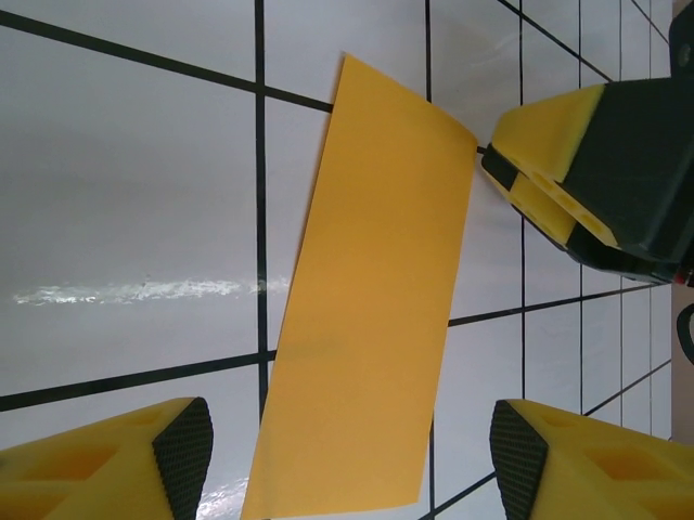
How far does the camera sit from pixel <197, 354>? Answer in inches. 5.7 in
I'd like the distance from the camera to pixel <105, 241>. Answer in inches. 4.9 in
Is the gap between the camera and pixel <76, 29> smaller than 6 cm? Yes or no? no
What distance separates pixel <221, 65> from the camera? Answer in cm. 14.9 cm
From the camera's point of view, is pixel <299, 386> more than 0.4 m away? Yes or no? no
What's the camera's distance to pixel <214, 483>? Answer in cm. 14.8 cm
